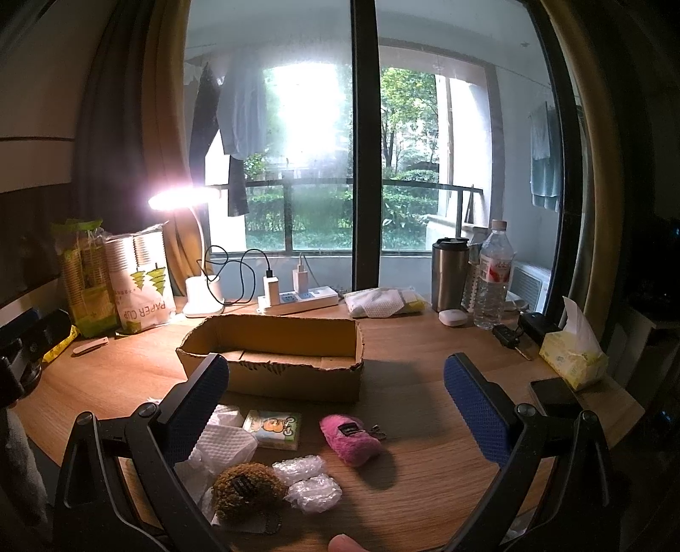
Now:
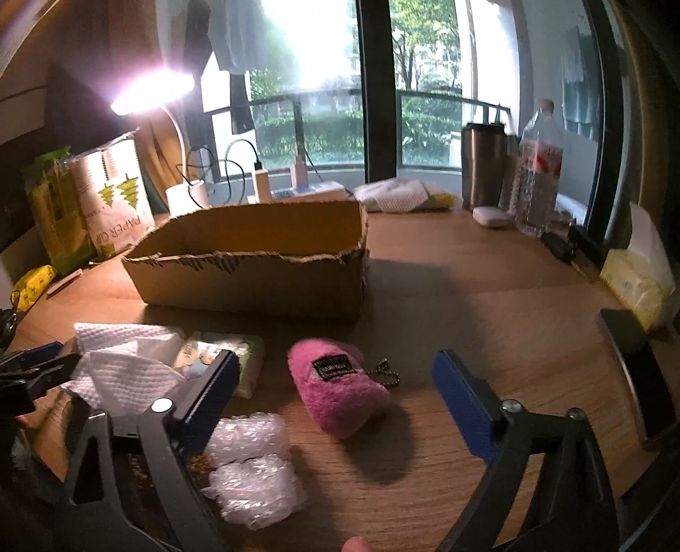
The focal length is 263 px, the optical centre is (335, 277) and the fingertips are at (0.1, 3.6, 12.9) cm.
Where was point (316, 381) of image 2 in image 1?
[341, 437]
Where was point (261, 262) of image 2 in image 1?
[300, 369]
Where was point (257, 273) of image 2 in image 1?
[295, 375]
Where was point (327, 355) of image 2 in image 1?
[345, 423]
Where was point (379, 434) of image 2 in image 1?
[376, 465]
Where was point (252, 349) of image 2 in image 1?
[296, 421]
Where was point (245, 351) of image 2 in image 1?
[293, 423]
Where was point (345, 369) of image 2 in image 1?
[356, 430]
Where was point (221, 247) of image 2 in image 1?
[250, 345]
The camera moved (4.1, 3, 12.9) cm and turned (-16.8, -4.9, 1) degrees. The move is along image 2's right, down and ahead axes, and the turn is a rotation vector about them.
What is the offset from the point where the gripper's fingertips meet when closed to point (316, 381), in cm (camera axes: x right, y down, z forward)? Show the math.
Match in image 1: (341, 437)
Lens distortion: noticeable, but triangulation still works here
Without the rotation = (341, 437) rotated by (16.8, 4.9, -1) degrees = (364, 345)
Shift in x = 364 - 316 = 48 px
Pixels from centre = 364 - 335 = 29 px
Depth = (focal length * move right - pixels from centre * move ahead) / shift = (263 * 4.1 - 29 * 12.9) / 48 = (1078.3 - 374.1) / 48 = 704.2 / 48 = 14.7 cm
Right of the camera ≈ -1.1 cm
Down from the camera ≈ 6.2 cm
From the fingertips = (right, down, depth) - fingertips = (-1.1, 6.2, 14.7) - (0.1, 3.6, 12.9) = (-1.2, 2.6, 1.8) cm
If I closed now, would that point be between the fingertips? no
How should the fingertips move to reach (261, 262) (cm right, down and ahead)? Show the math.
Match in image 1: (300, 369)
Lens distortion: small
Without the rotation = (300, 369) rotated by (16.8, 4.9, -1) degrees = (325, 288)
Shift in x = 325 - 261 = 64 px
Pixels from centre = 325 - 335 = -10 px
Depth = (focal length * move right - pixels from centre * move ahead) / shift = (263 * 4.1 - (-10) * 12.9) / 64 = (1078.3 - (-129)) / 64 = 1207.3 / 64 = 18.9 cm
Right of the camera ≈ -5.5 cm
Down from the camera ≈ -1.2 cm
From the fingertips = (right, down, depth) - fingertips = (-5.5, -1.2, 18.9) - (0.1, 3.6, 12.9) = (-5.6, -4.8, 6.0) cm
If I closed now, would that point be between the fingertips? no
